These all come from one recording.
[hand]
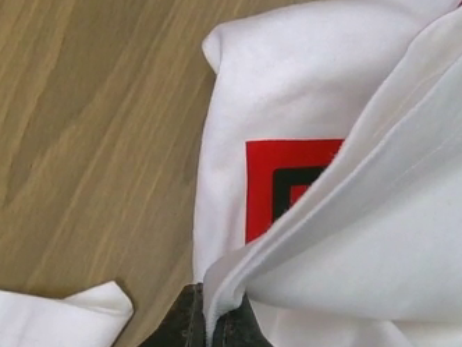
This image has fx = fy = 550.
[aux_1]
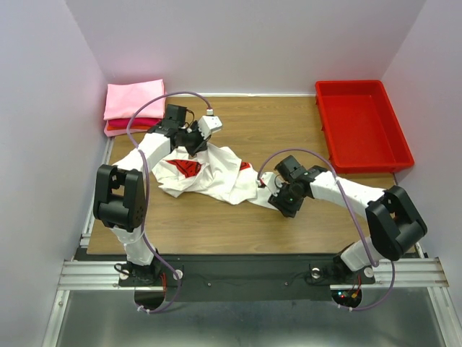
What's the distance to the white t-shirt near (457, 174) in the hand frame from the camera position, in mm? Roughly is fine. Approximately 175 mm.
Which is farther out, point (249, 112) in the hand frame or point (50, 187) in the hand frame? I'd go with point (50, 187) in the hand frame.
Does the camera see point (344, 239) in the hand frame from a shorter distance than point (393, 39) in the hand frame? yes
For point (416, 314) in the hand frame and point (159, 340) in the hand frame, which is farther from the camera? The more distant is point (416, 314) in the hand frame.
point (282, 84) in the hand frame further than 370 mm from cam no
